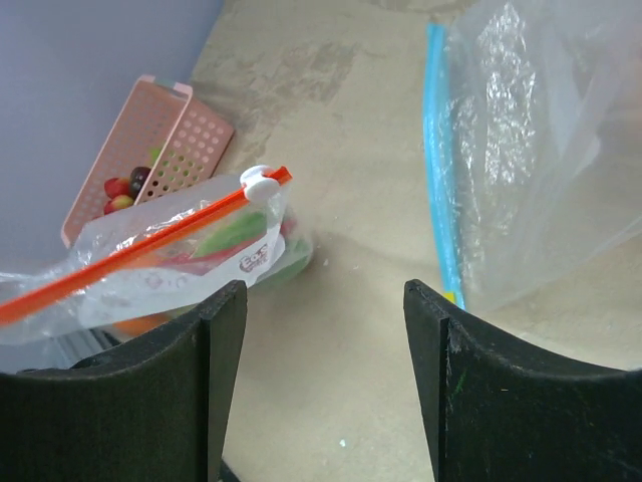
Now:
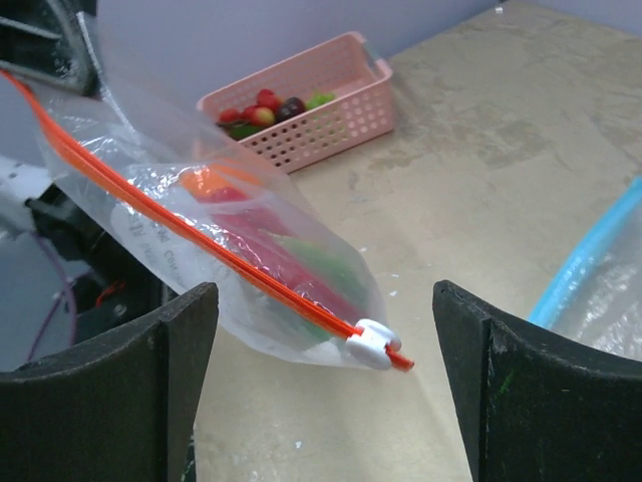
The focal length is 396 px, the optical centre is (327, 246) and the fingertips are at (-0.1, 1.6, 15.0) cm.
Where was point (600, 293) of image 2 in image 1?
[463, 138]
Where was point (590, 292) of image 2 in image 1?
[457, 143]
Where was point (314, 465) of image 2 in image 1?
[364, 450]
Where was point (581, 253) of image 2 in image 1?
[430, 116]
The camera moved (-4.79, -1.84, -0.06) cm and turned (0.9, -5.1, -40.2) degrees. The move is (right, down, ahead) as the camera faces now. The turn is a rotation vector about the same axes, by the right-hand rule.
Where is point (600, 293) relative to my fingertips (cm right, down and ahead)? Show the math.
Match in image 1: (463, 138)
Lens distortion: small
Without the rotation = (463, 138) rotated by (-0.9, 5.1, 40.2) degrees = (538, 270)
Shift in x = 538 - 600 = -62 px
Pixels from centre = 538 - 327 = 211 px
Depth = (focal length * move right - pixels from centre * move ahead) / shift = (396 * (-4.79) - 211 * (-0.06)) / (-62) = (-1896.84 - (-12.66)) / (-62) = -1884.18 / (-62) = 30.4 cm
Right of the camera: about 21.3 cm
Down from the camera: about 3.7 cm
Offset = (right, down, depth) - fingertips = (21.3, 3.7, 30.4) - (-0.1, 1.6, 15.0) = (21.4, 2.1, 15.4) cm
Is that point where the fingertips would close? no
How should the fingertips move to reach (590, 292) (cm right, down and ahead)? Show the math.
Match in image 1: (457, 143)
Lens distortion: small
Without the rotation = (457, 143) rotated by (-0.9, 5.1, 40.2) degrees = (530, 269)
Shift in x = 530 - 590 = -60 px
Pixels from centre = 530 - 327 = 203 px
Depth = (focal length * move right - pixels from centre * move ahead) / shift = (396 * (-4.79) - 203 * (-0.06)) / (-60) = (-1896.84 - (-12.18)) / (-60) = -1884.66 / (-60) = 31.4 cm
Right of the camera: about 21.1 cm
Down from the camera: about 3.7 cm
Offset = (right, down, depth) - fingertips = (21.1, 3.7, 31.4) - (-0.1, 1.6, 15.0) = (21.2, 2.1, 16.4) cm
Is that point where the fingertips would close? no
